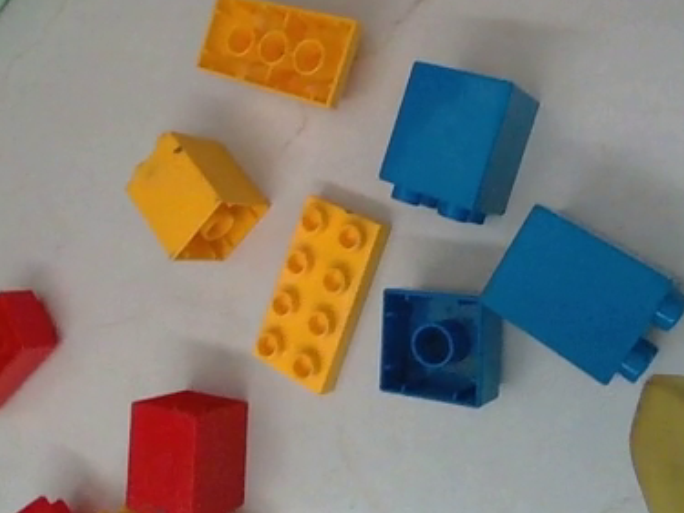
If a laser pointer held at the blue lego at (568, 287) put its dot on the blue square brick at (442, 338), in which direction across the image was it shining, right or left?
left
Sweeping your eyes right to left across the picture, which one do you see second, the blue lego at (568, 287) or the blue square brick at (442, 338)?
the blue square brick
